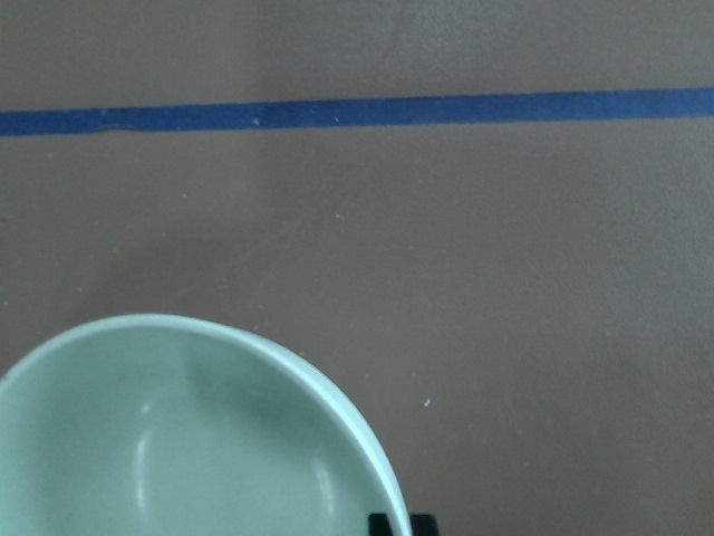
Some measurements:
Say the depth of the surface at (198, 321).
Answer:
About 183 millimeters.
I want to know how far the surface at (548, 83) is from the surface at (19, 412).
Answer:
About 214 millimeters.
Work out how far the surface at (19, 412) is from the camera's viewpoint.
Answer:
About 175 millimeters.
